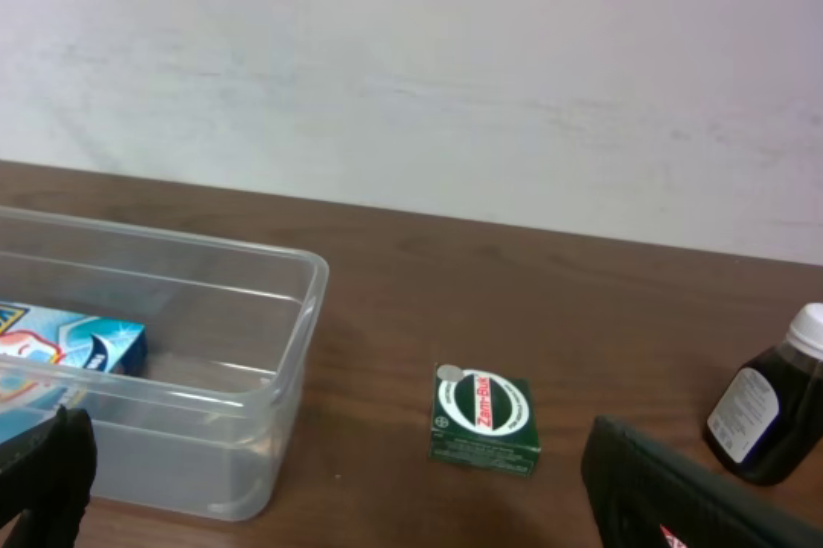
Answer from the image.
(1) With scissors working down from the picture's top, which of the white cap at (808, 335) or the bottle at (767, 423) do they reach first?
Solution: The white cap.
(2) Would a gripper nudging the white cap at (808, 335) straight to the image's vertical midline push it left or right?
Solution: Left.
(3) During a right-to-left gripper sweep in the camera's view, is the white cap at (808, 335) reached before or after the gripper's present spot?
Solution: Before.
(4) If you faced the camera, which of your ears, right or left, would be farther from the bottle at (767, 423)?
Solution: Right.
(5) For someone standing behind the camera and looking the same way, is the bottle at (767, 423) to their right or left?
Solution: Right.
